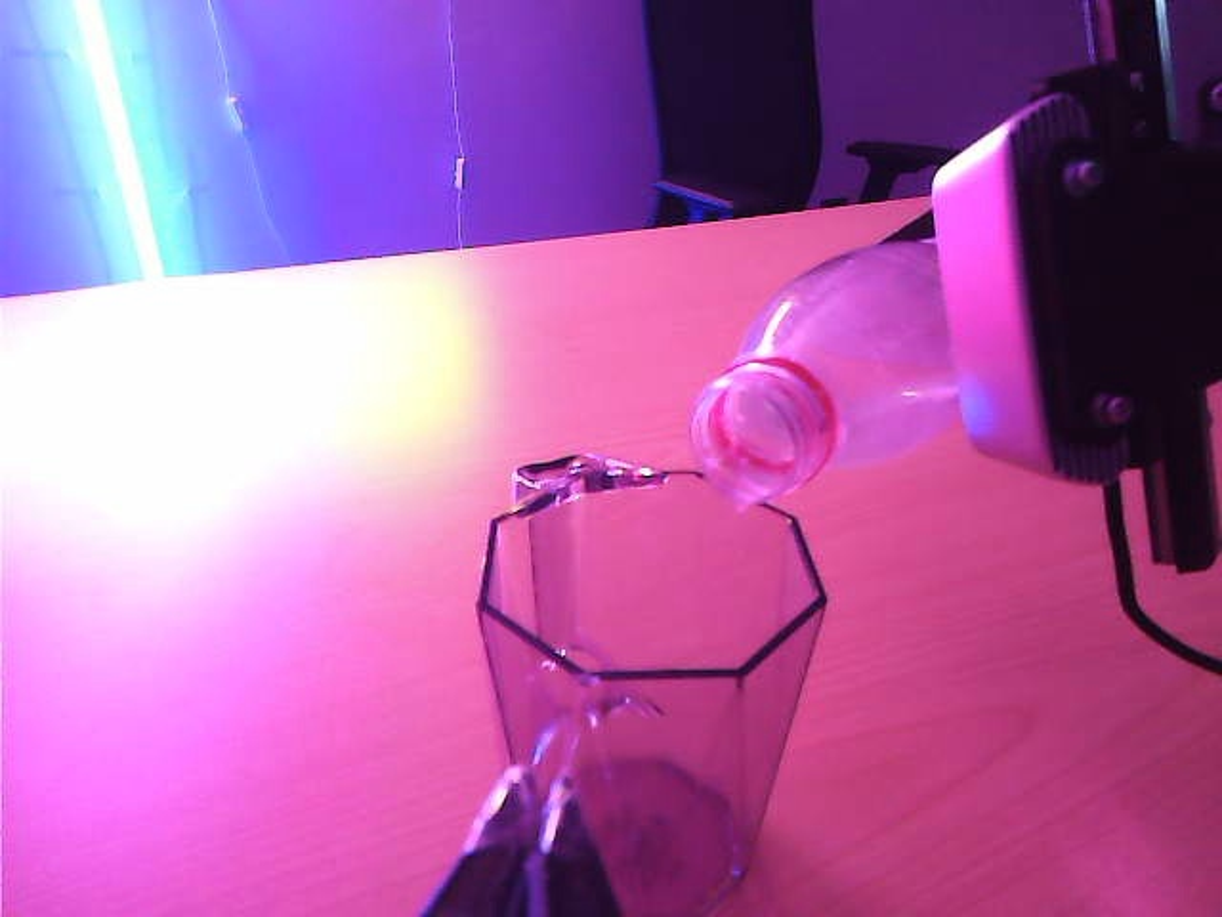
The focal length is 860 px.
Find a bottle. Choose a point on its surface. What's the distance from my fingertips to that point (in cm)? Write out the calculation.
Where the fingertips would meet: at (542, 808), depth ≈ 9.5 cm
Bottle: at (842, 371), depth ≈ 21.2 cm
Forward = object depth - fingertip depth = 21.2 - 9.5 = 11.7 cm
Right of the fingertips ≈ 6.2 cm
Down from the fingertips ≈ -6.0 cm
Distance = sqrt(forward^2 + right^2 + down^2) = sqrt(11.7^2 + 6.2^2 + (-6.0)^2) = 14.5 cm
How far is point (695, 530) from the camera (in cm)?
23.5
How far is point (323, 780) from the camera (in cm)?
27.0
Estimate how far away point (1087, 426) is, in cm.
18.1
